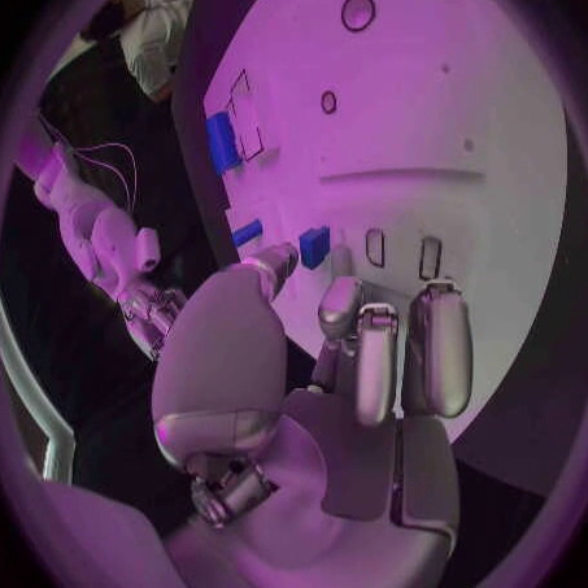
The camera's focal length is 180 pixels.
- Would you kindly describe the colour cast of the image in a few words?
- A strong purple-pink tint.
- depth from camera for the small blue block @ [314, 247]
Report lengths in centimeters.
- 13.0 centimeters.
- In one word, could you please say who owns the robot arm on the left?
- Unknown
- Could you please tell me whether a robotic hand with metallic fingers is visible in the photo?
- Yes, it is.
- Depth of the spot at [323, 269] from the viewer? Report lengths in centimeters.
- 17.5 centimeters.
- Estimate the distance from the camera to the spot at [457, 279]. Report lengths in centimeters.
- 7.3 centimeters.
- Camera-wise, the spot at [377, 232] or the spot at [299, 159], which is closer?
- The spot at [377, 232].
